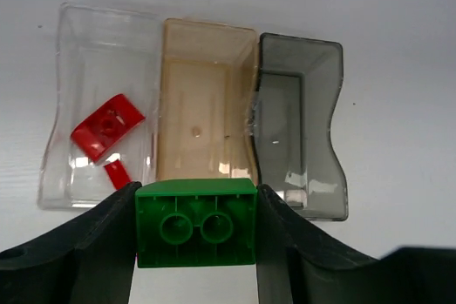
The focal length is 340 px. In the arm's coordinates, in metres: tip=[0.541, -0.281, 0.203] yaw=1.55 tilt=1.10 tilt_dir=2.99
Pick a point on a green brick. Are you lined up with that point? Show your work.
Green brick: pixel (196, 224)
Spot straight below the gripper: (194, 191)
Error right in the image ≈ -0.004 m
Error up in the image ≈ -0.014 m
Image right, in the arm's axes = (cos(yaw), sin(yaw)) = (cos(1.55), sin(1.55)) = (0.021, 1.000)
Image up, in the arm's axes = (-sin(yaw), cos(yaw)) = (-1.000, 0.021)
Move = error right × image right + error up × image up = -0.004 × (0.021, 1.000) + (-0.014) × (-1.000, 0.021) = (0.014, -0.004) m
Goal = tip + move = (0.541, -0.281) + (0.014, -0.004) = (0.555, -0.285) m
Distance to move = √(0.014² + (-0.004)²) = 0.015 m
Lined up (within 0.02 m)? 0.015 < 0.02, so yes
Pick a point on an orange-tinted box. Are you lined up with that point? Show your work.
Orange-tinted box: pixel (206, 36)
Spot straight below the gripper: (194, 191)
Error right in the image ≈ 0.032 m
Error up in the image ≈ 0.142 m
Image right, in the arm's axes = (cos(yaw), sin(yaw)) = (cos(1.55), sin(1.55)) = (0.021, 1.000)
Image up, in the arm's axes = (-sin(yaw), cos(yaw)) = (-1.000, 0.021)
Move = error right × image right + error up × image up = 0.032 × (0.021, 1.000) + 0.142 × (-1.000, 0.021) = (-0.141, 0.035) m
Goal = tip + move = (0.541, -0.281) + (-0.141, 0.035) = (0.400, -0.246) m
Distance to move = √((-0.141)² + 0.035²) = 0.145 m
Lined up (within 0.02 m)? 0.145 ≥ 0.02, so no
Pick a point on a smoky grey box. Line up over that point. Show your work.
Smoky grey box: pixel (328, 130)
Spot straight below the gripper: (194, 191)
Error right in the image ≈ 0.181 m
Error up in the image ≈ 0.084 m
Image right, in the arm's axes = (cos(yaw), sin(yaw)) = (cos(1.55), sin(1.55)) = (0.021, 1.000)
Image up, in the arm's axes = (-sin(yaw), cos(yaw)) = (-1.000, 0.021)
Move = error right × image right + error up × image up = 0.181 × (0.021, 1.000) + 0.084 × (-1.000, 0.021) = (-0.080, 0.183) m
Goal = tip + move = (0.541, -0.281) + (-0.080, 0.183) = (0.461, -0.098) m
Distance to move = √((-0.080)² + 0.183²) = 0.200 m
Lined up before the move (within 0.02 m)? 0.200 ≥ 0.02, so no
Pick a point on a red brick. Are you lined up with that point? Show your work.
Red brick: pixel (106, 125)
Spot straight below the gripper: (194, 191)
Error right in the image ≈ -0.045 m
Error up in the image ≈ 0.068 m
Image right, in the arm's axes = (cos(yaw), sin(yaw)) = (cos(1.55), sin(1.55)) = (0.021, 1.000)
Image up, in the arm's axes = (-sin(yaw), cos(yaw)) = (-1.000, 0.021)
Move = error right × image right + error up × image up = -0.045 × (0.021, 1.000) + 0.068 × (-1.000, 0.021) = (-0.069, -0.044) m
Goal = tip + move = (0.541, -0.281) + (-0.069, -0.044) = (0.472, -0.325) m
Distance to move = √((-0.069)² + (-0.044)²) = 0.082 m
Lined up (within 0.02 m)? 0.082 ≥ 0.02, so no
